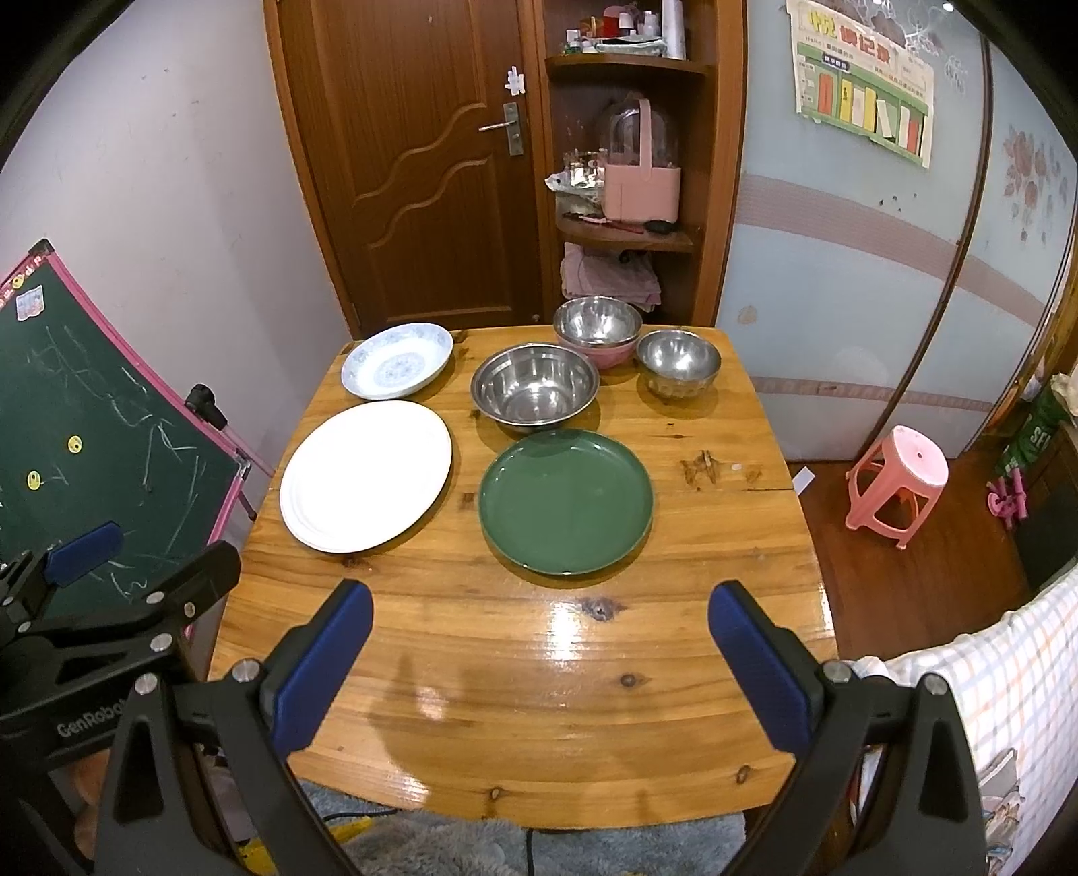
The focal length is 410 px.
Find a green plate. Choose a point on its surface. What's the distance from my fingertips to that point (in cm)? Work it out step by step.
Where the fingertips would meet: pixel (543, 577), depth: about 12.9 cm
Green plate: pixel (566, 500), depth: about 42.4 cm
Forward = object depth - fingertip depth = 42.4 - 12.9 = 29.5 cm
Right of the fingertips: about 2.6 cm
Down from the fingertips: about 0.1 cm
Straight-line distance = sqrt(forward^2 + right^2 + down^2) = sqrt(29.5^2 + 2.6^2 + 0.1^2) = 29.6 cm
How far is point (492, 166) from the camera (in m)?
1.11
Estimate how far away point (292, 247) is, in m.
1.12
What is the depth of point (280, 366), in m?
1.17
